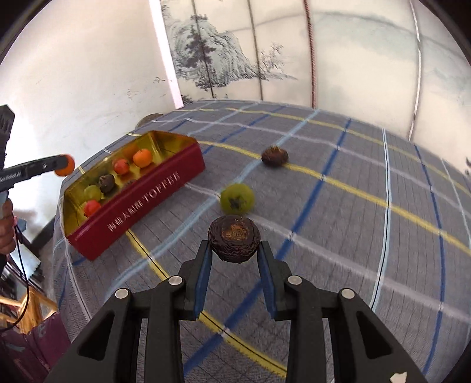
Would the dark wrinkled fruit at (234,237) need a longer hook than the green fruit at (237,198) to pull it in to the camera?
no
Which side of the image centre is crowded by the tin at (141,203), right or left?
left
